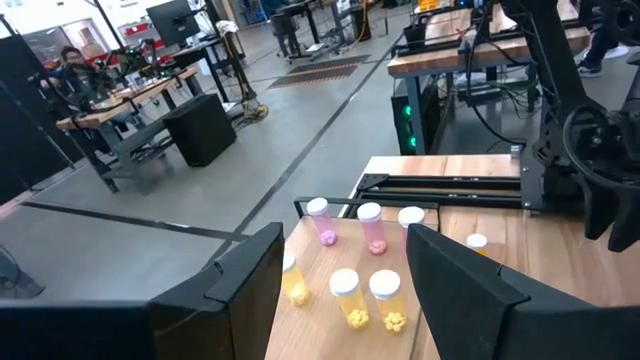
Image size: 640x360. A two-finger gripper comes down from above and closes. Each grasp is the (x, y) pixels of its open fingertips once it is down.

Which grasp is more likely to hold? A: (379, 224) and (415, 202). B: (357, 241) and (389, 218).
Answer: B

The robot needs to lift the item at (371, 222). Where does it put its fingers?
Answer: [[355, 234], [393, 224]]

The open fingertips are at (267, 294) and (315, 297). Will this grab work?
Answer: No

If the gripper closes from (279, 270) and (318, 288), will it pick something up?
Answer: Yes

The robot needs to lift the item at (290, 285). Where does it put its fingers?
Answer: [[281, 268], [312, 294]]

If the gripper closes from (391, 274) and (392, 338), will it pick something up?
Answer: Yes

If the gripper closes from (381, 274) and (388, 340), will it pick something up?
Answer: Yes

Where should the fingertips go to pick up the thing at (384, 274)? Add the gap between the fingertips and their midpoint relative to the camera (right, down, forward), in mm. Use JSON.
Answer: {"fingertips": [[371, 338], [409, 274]], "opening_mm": 73, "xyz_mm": [62, 109, 289]}

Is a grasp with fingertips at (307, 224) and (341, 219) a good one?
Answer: Yes

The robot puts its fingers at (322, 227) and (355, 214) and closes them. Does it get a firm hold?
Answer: No

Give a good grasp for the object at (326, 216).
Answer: [[307, 228], [340, 216]]

